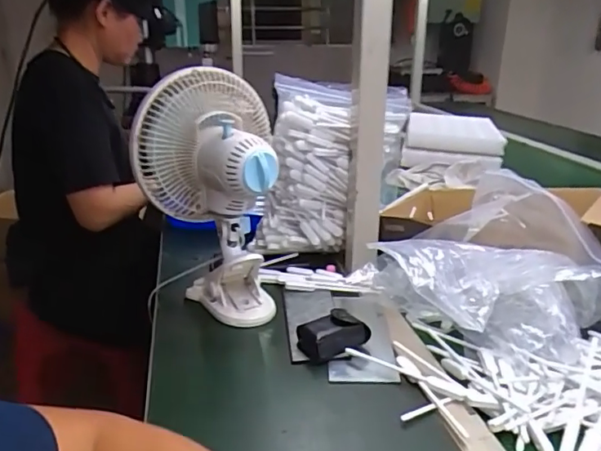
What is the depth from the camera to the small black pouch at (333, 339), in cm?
65.6
